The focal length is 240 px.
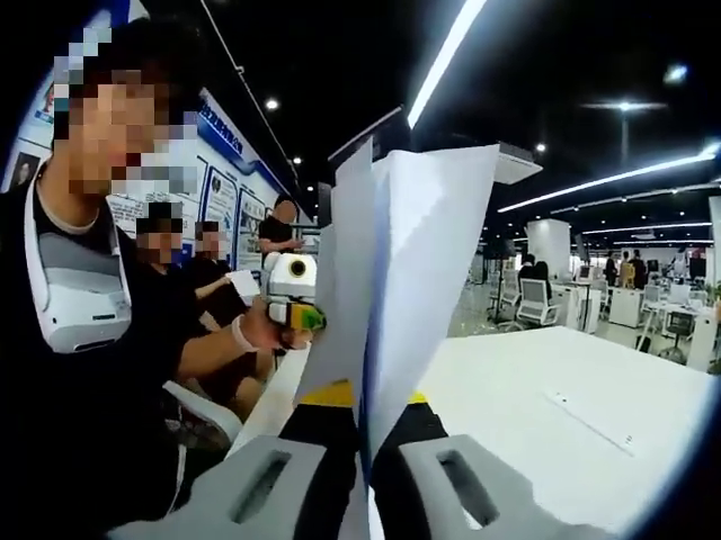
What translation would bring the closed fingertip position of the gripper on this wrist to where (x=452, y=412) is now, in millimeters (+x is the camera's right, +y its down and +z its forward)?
(153, 199, 226)

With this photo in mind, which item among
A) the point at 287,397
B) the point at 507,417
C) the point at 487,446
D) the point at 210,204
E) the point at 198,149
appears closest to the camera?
the point at 487,446

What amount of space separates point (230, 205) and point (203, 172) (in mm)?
670

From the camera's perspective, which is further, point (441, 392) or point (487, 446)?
point (441, 392)

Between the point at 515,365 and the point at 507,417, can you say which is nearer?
the point at 507,417

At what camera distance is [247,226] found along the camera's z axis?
2.878 metres

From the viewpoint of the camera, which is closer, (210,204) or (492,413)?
(492,413)

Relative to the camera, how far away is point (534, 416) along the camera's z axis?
11.10 inches

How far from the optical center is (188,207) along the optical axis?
1.534 metres

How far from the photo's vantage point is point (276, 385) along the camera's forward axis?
0.432m

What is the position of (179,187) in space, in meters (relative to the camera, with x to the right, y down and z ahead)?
(-1.436, -0.676, 1.362)

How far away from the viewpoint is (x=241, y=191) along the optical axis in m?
2.577

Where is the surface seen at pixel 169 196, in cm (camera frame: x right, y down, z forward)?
(-143.3, -57.2, 125.8)

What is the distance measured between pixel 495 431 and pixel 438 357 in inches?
13.84

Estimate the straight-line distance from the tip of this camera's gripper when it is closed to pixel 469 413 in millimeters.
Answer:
346

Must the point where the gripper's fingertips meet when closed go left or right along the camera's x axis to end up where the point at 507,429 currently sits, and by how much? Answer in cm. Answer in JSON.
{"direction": "right", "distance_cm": 23.0}

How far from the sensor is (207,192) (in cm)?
180.3

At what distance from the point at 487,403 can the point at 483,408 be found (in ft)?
0.076

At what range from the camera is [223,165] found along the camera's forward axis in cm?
201.7

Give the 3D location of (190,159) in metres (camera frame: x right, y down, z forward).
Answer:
(-1.439, -0.959, 1.431)

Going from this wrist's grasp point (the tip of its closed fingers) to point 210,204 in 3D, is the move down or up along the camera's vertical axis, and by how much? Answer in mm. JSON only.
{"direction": "up", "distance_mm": 722}

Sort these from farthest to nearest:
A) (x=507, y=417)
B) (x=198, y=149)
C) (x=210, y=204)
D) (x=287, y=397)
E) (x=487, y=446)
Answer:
1. (x=210, y=204)
2. (x=198, y=149)
3. (x=287, y=397)
4. (x=507, y=417)
5. (x=487, y=446)

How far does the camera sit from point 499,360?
56.3 centimetres

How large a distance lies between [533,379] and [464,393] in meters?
0.201

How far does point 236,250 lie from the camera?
2.567 meters

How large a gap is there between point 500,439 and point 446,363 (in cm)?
32.4
